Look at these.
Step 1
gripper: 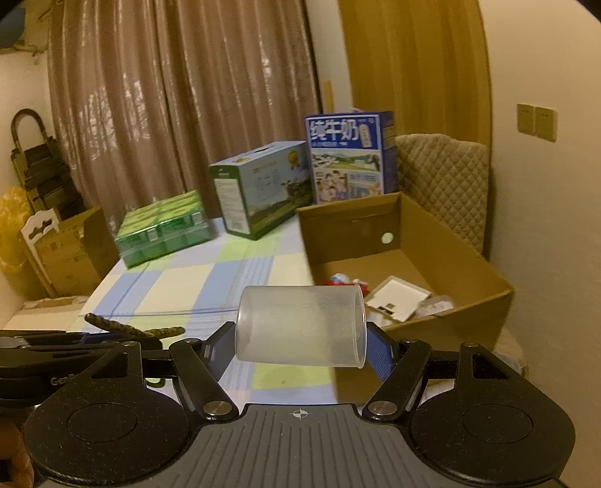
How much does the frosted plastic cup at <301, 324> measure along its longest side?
6.4 cm
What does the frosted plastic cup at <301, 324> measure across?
4.2 cm
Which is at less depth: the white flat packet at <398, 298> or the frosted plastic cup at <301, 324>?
the frosted plastic cup
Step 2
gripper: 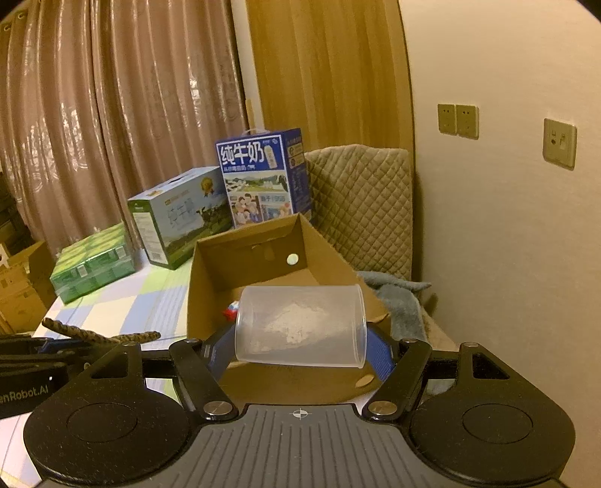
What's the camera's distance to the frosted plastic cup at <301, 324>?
13.3 cm
